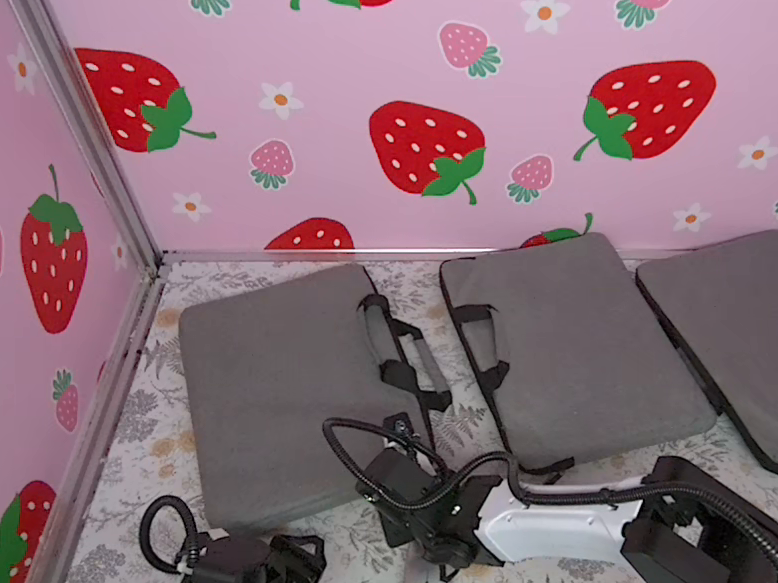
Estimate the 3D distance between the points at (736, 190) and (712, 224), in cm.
8.0
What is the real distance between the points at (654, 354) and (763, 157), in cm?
36.2
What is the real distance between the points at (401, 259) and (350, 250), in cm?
10.3
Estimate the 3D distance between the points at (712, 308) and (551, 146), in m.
0.36
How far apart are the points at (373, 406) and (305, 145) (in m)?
0.42
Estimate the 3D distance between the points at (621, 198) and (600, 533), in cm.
75.2
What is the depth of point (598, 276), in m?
1.18
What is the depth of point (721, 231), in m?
1.25
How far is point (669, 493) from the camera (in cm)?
55.4
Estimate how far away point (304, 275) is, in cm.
121.0
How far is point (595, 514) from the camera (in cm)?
58.3
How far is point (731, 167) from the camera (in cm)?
114.9
